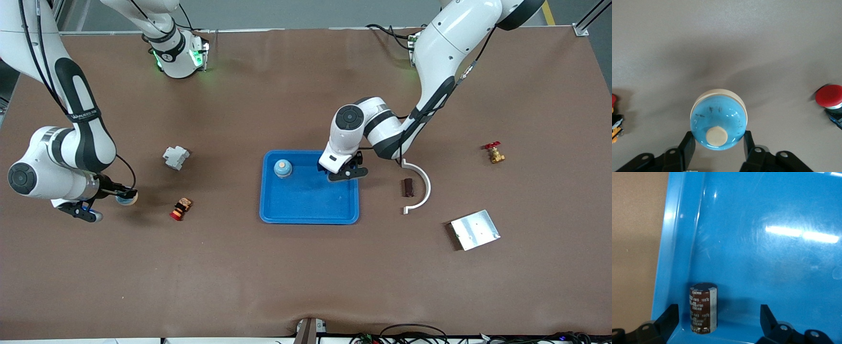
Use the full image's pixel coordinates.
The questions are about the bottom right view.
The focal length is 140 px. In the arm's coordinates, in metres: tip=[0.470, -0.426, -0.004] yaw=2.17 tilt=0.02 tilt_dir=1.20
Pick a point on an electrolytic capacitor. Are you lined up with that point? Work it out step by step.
Electrolytic capacitor: at (703, 308)
Spot straight below the gripper: (719, 311)
Error right in the picture: about -0.014 m
Error up in the picture: about 0.019 m
Picture right, in the arm's axes = (cos(yaw), sin(yaw)) = (cos(2.17), sin(2.17)) = (-0.564, 0.826)
Picture up, in the arm's axes = (-sin(yaw), cos(yaw)) = (-0.826, -0.564)
Move = error right * picture right + error up * picture up = -0.014 * (-0.564, 0.826) + 0.019 * (-0.826, -0.564) = (-0.008, -0.022) m
Target = tip + move = (0.470, -0.426) + (-0.008, -0.022) = (0.462, -0.448) m
Length of the move = sqrt((-0.008)^2 + (-0.022)^2) = 0.023 m
Lined up (within 0.02 m)? 0.023 >= 0.02, so no
